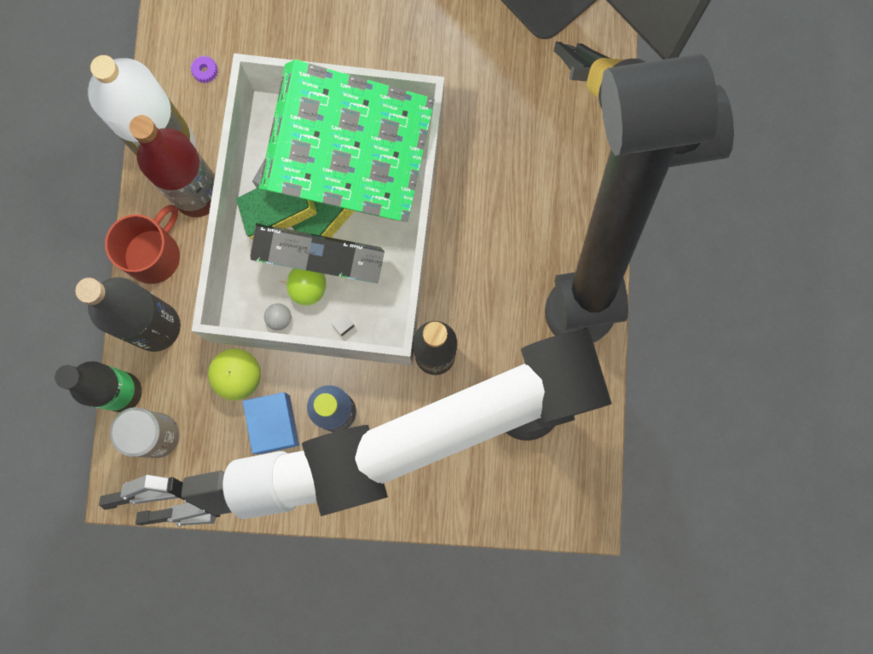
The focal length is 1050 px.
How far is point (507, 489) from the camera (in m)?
1.520
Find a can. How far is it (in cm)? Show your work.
Position in the image: (144, 433)
Endpoints: (143, 456), (146, 409)
Size in the image = sqrt((146 - 143)**2 + (456 - 409)**2) = 47 px
True size ~ 6.2 cm
Depth = focal length * true size / size in the image = 1050 * 6.2 / 47 = 138.5 cm
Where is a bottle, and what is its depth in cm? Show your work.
Position in the image: (100, 386)
Endpoints: (93, 406), (103, 364)
Size in the image = sqrt((103 - 93)**2 + (406 - 364)**2) = 43 px
True size ~ 5.7 cm
Depth = focal length * true size / size in the image = 1050 * 5.7 / 43 = 139.2 cm
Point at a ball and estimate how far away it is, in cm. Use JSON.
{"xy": [277, 317], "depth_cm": 151.4}
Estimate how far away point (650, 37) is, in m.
1.495
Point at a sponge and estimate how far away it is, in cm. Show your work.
Position in the image: (272, 209)
Endpoints: (241, 217), (300, 198)
Size in the image = sqrt((300 - 241)**2 + (217 - 198)**2) = 62 px
True size ~ 9.2 cm
Depth = focal length * true size / size in the image = 1050 * 9.2 / 62 = 155.8 cm
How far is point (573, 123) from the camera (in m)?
1.599
